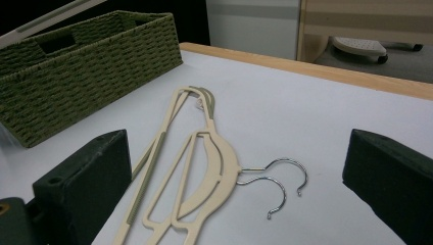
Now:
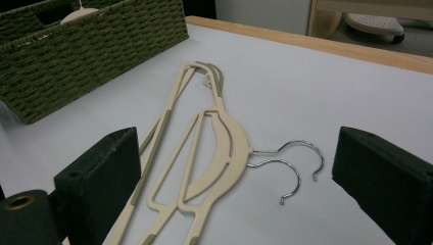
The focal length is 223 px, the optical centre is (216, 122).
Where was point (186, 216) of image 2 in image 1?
[179, 233]
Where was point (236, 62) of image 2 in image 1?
[227, 86]
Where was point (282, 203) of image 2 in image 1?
[269, 218]
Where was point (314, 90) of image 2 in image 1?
[298, 111]
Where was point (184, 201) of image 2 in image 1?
[177, 218]
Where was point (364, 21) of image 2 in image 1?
[349, 44]
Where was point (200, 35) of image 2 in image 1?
[193, 60]
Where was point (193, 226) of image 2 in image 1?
[186, 242]
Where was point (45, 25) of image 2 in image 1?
[47, 53]
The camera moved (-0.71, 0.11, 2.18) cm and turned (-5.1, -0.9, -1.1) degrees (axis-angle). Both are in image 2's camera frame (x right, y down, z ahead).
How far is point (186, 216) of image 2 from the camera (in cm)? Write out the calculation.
Match in image 1: (179, 233)
Lens distortion: small
Corrected for the turn = (179, 233) rotated by (5.1, 0.9, 1.1) degrees = (182, 208)
Shift in y = 208 - 216 = -8 px, too small to triangulate
Estimated depth ≈ 21.8 cm
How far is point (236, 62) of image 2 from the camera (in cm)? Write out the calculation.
Match in image 1: (227, 86)
Lens distortion: small
Corrected for the turn = (227, 86) rotated by (5.1, 0.9, 1.1) degrees = (232, 65)
Shift in x = 232 - 236 = -4 px, too small to triangulate
Estimated depth ≈ 42.2 cm
